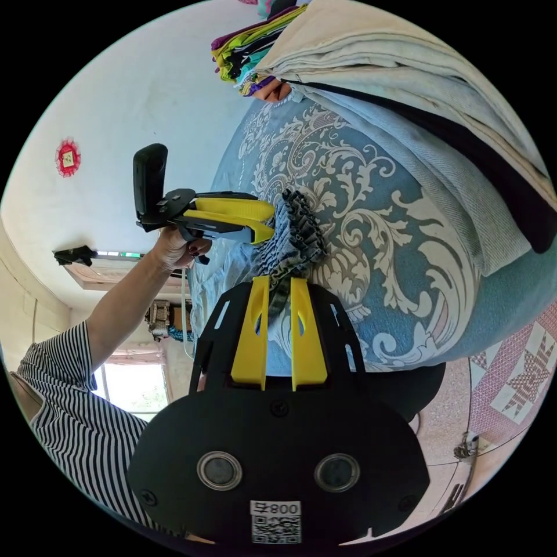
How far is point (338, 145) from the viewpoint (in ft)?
0.525

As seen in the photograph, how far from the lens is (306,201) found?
0.701ft

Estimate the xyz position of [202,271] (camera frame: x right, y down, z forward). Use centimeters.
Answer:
(-49.9, -7.4, 97.2)

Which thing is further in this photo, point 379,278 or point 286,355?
point 286,355

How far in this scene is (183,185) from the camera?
881 millimetres

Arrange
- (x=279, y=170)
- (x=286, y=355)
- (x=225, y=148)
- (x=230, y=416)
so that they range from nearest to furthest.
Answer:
(x=230, y=416) < (x=286, y=355) < (x=279, y=170) < (x=225, y=148)

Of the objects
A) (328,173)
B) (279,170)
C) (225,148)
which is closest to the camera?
(328,173)

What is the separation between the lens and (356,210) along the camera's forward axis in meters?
0.145

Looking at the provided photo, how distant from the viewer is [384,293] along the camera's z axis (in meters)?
0.119

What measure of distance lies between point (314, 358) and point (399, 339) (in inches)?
3.58

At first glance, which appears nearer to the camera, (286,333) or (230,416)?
(230,416)

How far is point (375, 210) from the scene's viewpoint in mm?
128

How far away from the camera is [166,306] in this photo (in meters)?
2.461

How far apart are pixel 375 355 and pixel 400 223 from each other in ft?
0.387

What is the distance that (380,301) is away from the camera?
121 millimetres

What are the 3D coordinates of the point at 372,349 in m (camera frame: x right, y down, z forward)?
(0.082, 0.060, 0.126)

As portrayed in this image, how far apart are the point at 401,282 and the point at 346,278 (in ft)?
0.181

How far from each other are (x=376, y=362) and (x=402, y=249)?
0.342 ft

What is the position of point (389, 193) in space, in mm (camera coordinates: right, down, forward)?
(99, -81, 115)

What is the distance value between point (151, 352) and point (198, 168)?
3547mm

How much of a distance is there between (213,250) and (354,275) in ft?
2.315

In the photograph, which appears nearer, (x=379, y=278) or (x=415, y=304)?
(x=415, y=304)

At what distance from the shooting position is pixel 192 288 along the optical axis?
58.39 inches
